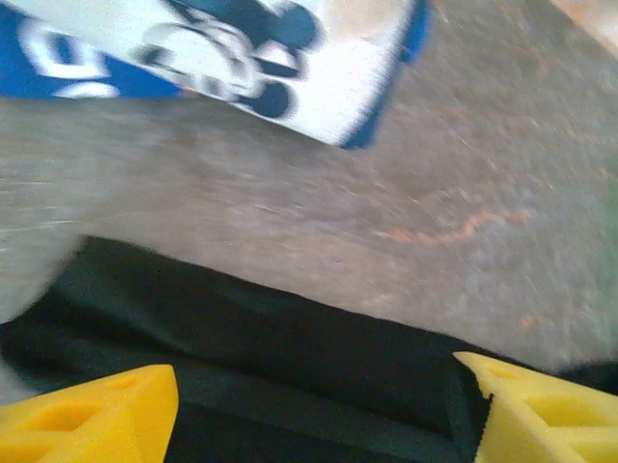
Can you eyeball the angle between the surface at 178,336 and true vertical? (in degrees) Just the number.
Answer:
87
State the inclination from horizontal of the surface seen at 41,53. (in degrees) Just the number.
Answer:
56
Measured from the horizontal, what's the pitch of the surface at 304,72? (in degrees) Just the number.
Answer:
38
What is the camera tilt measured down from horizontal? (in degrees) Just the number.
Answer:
65
